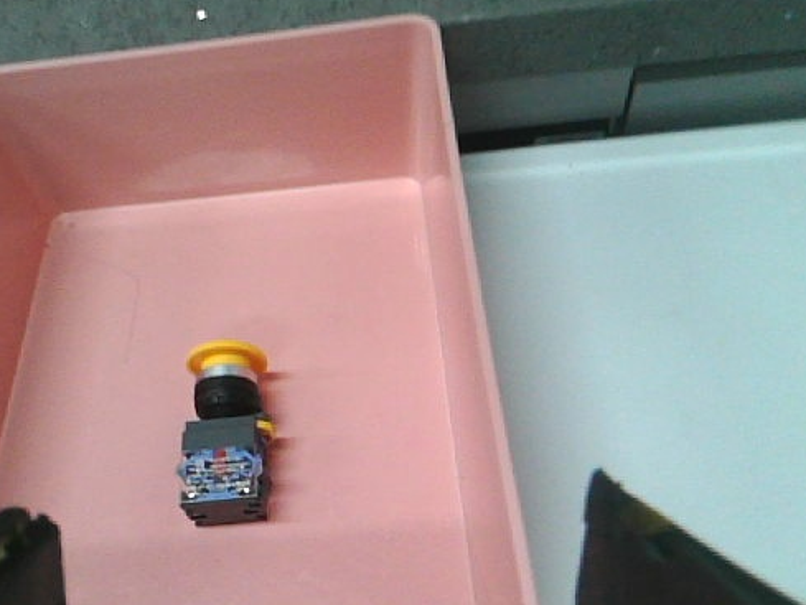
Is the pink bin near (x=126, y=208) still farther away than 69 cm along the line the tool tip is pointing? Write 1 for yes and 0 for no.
0
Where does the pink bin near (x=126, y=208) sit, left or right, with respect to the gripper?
left
